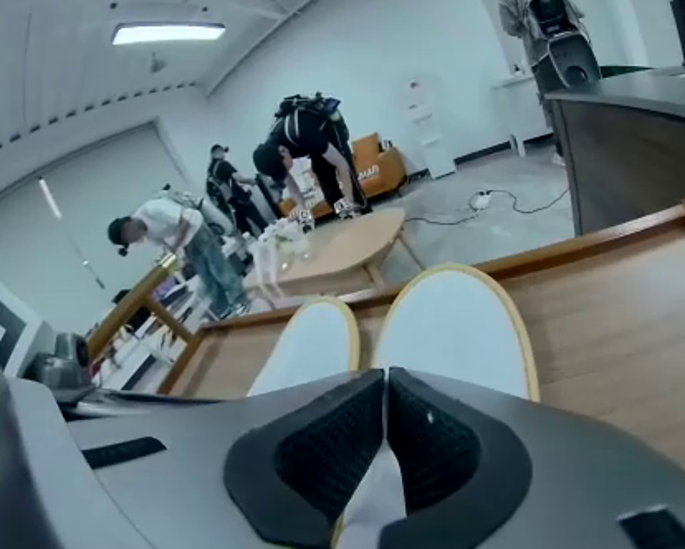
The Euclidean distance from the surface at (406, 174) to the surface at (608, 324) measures three hundred thirty-three centimetres.
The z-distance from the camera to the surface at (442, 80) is two hundred sixteen centimetres.
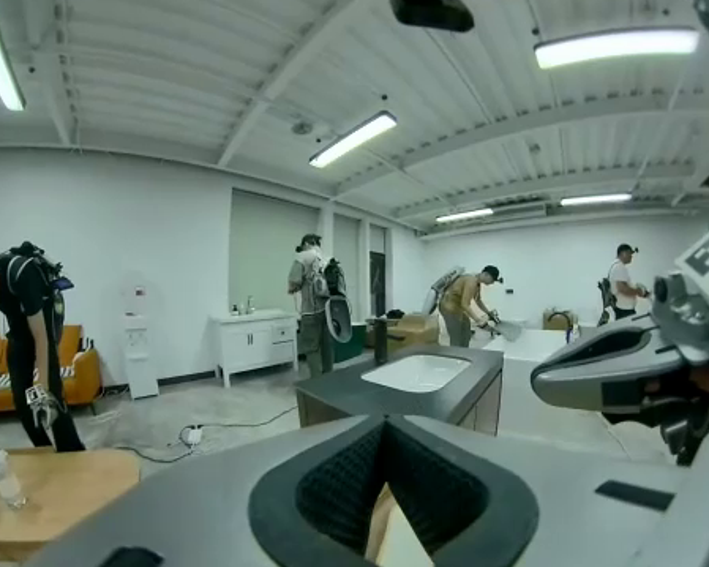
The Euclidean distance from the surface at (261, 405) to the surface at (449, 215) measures four hundred forty-two centimetres.
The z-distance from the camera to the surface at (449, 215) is four hundred forty-four centimetres.
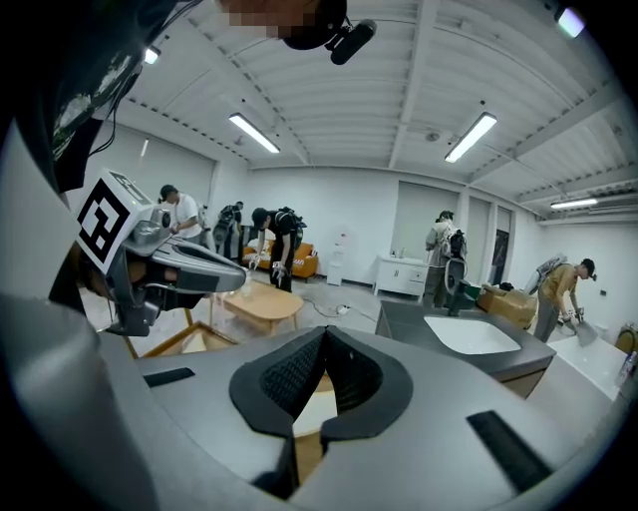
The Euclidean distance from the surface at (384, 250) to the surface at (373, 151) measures two hundred seven centimetres.
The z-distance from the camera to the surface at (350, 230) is three hundred thirty-one centimetres.
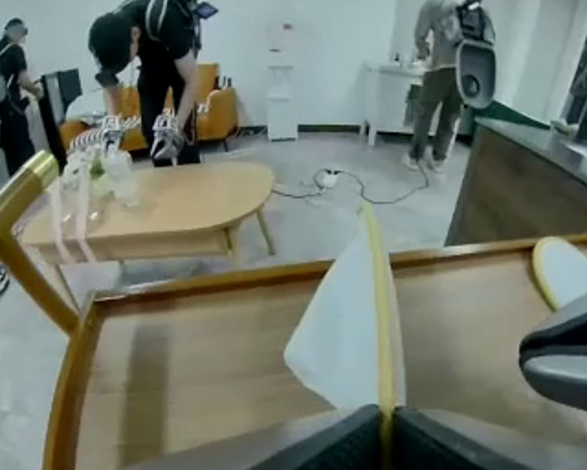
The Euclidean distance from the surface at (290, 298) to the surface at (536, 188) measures fifty-three centimetres.
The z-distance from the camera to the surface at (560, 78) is two hundred forty-eight centimetres.
